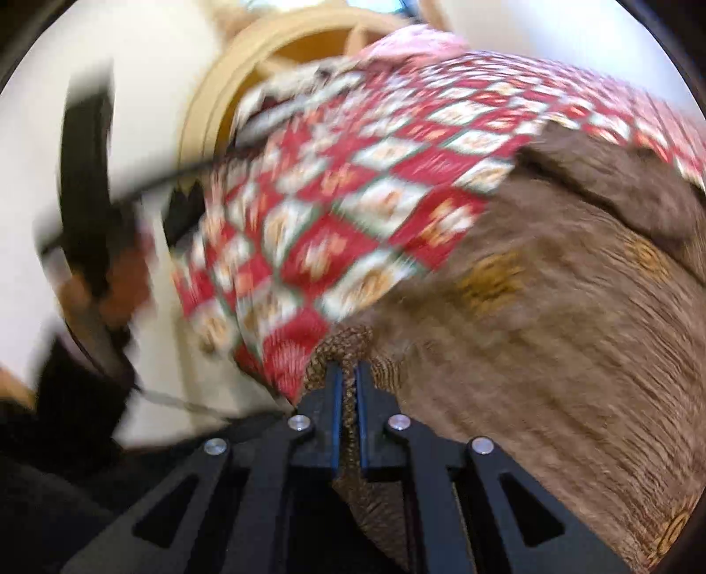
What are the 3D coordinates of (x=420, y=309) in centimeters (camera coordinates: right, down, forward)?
(5.5, 0.5, 19.3)

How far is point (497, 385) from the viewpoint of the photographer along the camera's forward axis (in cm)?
14.8

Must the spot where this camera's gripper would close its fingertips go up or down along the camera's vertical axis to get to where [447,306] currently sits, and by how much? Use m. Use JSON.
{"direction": "up", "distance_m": 0.033}

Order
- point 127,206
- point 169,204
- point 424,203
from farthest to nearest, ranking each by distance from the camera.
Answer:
point 169,204 → point 424,203 → point 127,206

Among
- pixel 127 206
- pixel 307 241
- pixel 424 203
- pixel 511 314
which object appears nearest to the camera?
pixel 127 206

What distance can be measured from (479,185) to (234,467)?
0.960 ft

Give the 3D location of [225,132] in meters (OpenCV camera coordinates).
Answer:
(-0.550, -0.781, 0.983)

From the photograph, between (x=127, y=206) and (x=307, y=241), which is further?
(x=307, y=241)

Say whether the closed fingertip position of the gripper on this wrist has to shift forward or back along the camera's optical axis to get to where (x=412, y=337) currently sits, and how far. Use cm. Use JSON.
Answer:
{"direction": "forward", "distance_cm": 6.0}

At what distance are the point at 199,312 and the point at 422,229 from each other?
0.972ft

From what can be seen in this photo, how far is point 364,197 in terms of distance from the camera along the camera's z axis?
0.285 metres

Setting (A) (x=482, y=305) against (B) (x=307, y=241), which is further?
(B) (x=307, y=241)

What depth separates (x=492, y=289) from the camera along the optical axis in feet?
0.561

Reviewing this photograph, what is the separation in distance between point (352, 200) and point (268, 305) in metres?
0.147

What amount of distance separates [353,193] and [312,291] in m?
0.134

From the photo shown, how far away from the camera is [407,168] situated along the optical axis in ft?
0.972

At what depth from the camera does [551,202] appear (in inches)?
7.10

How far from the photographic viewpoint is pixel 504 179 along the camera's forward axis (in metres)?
0.219

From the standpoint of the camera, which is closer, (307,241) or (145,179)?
(145,179)

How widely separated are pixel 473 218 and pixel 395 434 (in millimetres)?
205

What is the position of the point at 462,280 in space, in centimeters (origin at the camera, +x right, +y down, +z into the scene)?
(8.5, -1.6, 18.4)

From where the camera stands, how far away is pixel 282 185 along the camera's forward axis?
386mm

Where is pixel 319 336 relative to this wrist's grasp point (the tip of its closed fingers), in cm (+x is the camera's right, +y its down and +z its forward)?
(-2.1, -0.9, 8.7)

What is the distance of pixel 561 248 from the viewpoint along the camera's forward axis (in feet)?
0.513

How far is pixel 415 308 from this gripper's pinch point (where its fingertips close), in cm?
8.8

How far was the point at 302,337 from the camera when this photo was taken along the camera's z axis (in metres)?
0.223

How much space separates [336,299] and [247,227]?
0.718 ft
